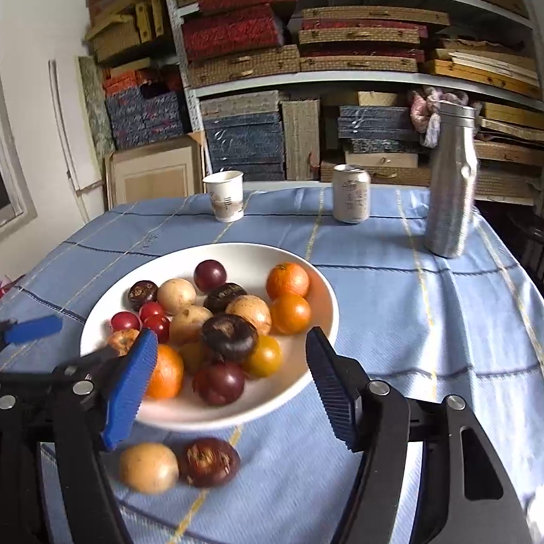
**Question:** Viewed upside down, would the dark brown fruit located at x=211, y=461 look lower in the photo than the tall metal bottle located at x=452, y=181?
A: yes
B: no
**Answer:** B

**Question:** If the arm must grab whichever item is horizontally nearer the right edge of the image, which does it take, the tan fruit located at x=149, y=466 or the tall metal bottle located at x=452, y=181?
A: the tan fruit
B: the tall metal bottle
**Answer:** B

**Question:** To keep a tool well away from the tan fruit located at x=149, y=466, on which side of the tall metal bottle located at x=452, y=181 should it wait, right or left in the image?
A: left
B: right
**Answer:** B

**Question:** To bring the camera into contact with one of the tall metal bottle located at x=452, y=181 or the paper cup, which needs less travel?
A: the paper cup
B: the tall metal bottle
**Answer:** B

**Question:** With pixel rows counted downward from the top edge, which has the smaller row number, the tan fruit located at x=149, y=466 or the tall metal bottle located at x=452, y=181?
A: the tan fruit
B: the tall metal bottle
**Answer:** B

